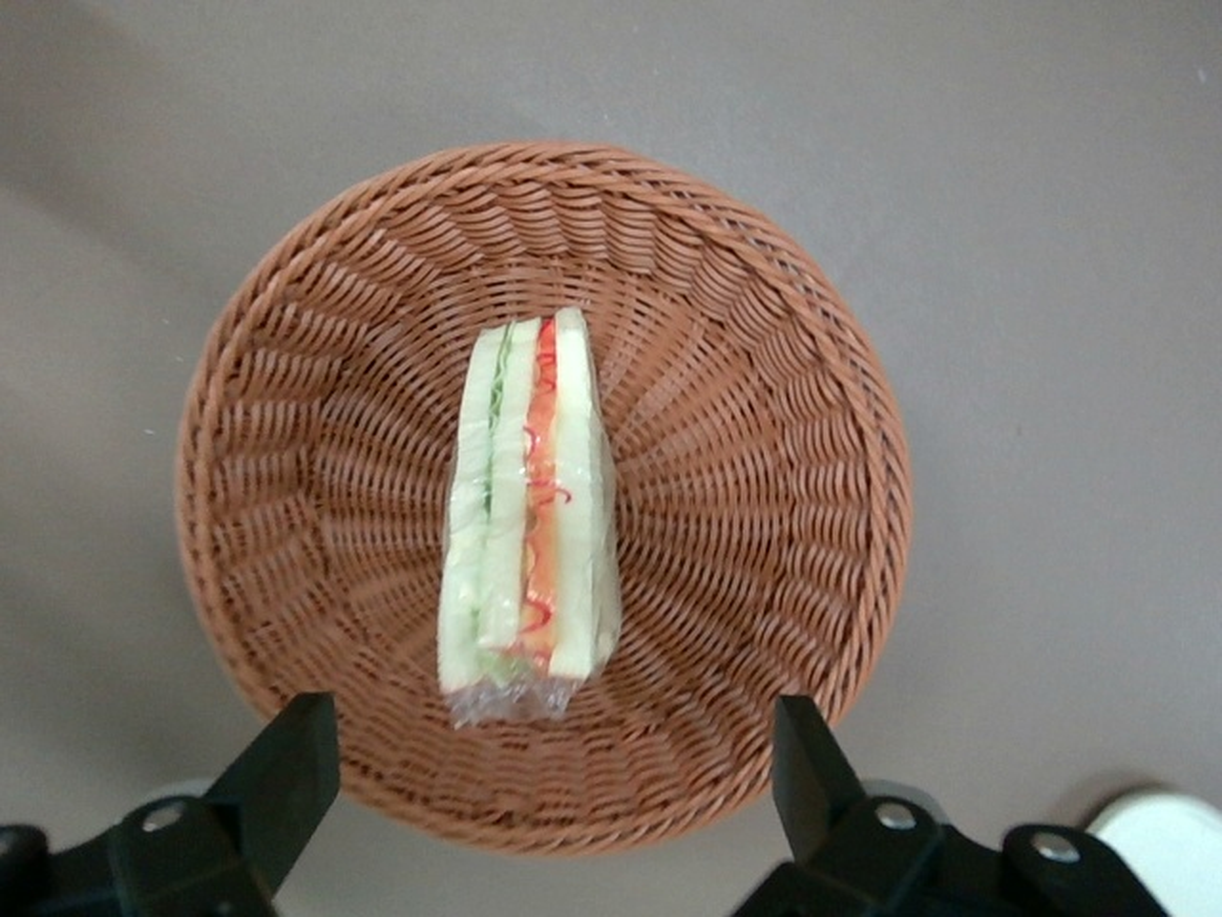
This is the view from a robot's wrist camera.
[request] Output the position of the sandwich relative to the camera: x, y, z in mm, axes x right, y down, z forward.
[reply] (-29, 16, 247)
